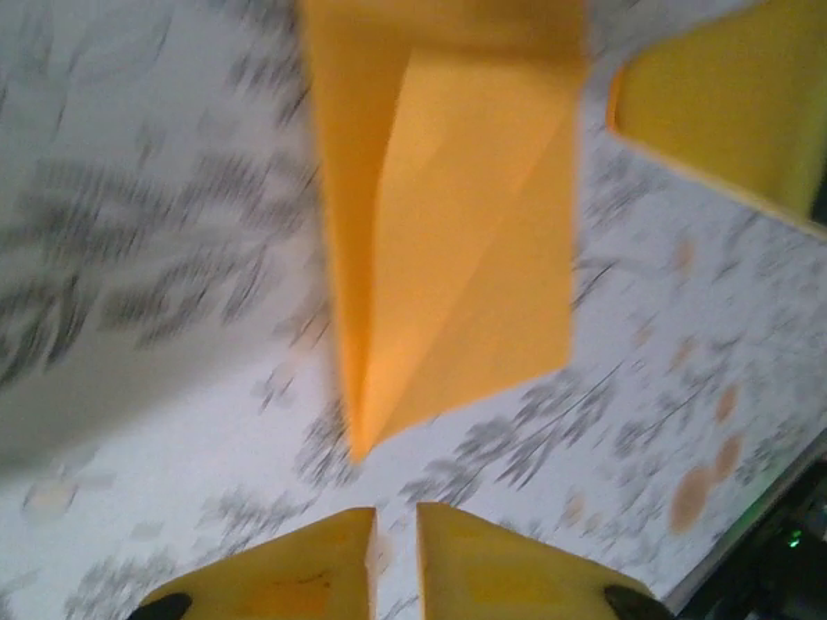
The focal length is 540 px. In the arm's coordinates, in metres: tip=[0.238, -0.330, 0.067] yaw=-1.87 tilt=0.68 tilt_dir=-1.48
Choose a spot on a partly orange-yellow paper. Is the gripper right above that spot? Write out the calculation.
Partly orange-yellow paper: pixel (446, 100)
Where the gripper would land: (274, 442)
Gap right in the picture ~ 0.051 m
Gap up in the picture ~ 0.083 m
Picture right, in the arm's axes = (cos(yaw), sin(yaw)) = (cos(-1.87), sin(-1.87)) = (-0.295, -0.956)
Picture up, in the arm's axes = (-sin(yaw), cos(yaw)) = (0.956, -0.295)
Move = gap right * picture right + gap up * picture up = 0.051 * (-0.295, -0.956) + 0.083 * (0.956, -0.295) = (0.064, -0.073) m
New position = tip + move = (0.238, -0.330) + (0.064, -0.073) = (0.302, -0.403) m
Length of the move = sqrt(0.064**2 + (-0.073)**2) = 0.097 m
Lined up (within 0.02 m)? 0.097 >= 0.02, so no
